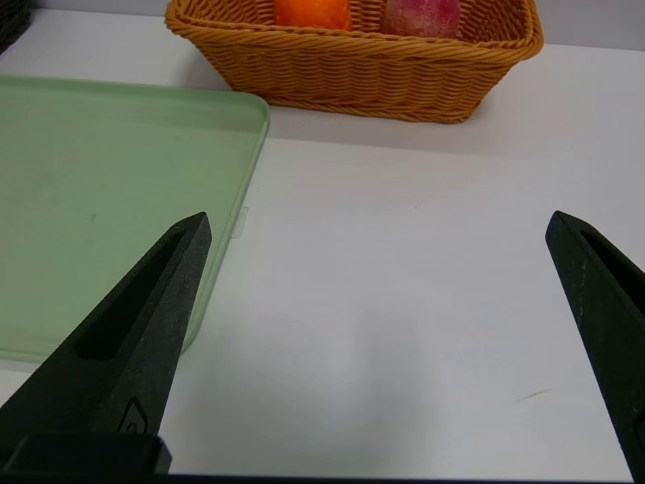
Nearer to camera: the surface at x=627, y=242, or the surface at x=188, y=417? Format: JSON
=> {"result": "surface at x=188, y=417"}
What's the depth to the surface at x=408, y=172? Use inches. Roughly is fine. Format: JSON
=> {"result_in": 14}
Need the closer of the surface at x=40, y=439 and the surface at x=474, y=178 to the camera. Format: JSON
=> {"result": "surface at x=40, y=439"}
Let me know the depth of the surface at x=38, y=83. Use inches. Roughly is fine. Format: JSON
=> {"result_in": 17}
